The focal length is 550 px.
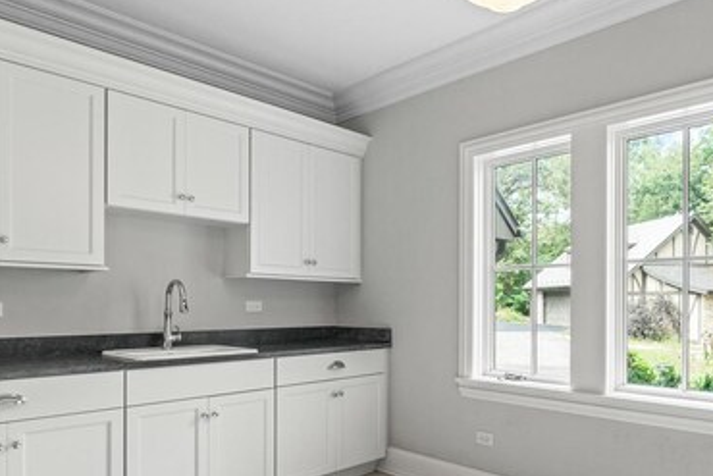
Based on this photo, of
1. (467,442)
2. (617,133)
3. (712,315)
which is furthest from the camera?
(467,442)

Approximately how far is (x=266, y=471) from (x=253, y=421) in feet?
1.01

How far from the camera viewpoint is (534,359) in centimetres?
308

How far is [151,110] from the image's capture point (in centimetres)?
327

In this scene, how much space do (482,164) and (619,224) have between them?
1014 millimetres

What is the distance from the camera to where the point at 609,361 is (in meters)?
2.62

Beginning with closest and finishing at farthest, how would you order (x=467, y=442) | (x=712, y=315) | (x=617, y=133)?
1. (x=712, y=315)
2. (x=617, y=133)
3. (x=467, y=442)

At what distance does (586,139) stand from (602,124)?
110mm

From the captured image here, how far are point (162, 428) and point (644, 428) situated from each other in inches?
93.1

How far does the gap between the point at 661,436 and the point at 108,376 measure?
8.49 ft

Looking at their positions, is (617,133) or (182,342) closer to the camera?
(617,133)

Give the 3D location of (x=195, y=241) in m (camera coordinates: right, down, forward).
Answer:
(-0.97, 0.05, 3.75)

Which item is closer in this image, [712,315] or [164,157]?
[712,315]

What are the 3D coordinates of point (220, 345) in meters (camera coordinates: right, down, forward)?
(-0.83, 0.70, 3.64)

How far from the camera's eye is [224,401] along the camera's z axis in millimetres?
3072

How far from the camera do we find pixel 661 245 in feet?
8.35

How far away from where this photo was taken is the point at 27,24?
325 cm

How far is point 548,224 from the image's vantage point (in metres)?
3.11

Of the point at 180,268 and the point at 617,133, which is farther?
the point at 180,268

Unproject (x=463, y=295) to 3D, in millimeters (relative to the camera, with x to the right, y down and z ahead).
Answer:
(674, 363, 3378)

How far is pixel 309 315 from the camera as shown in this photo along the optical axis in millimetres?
4267

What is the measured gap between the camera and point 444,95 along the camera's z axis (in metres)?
3.68

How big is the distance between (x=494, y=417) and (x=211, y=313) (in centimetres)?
193
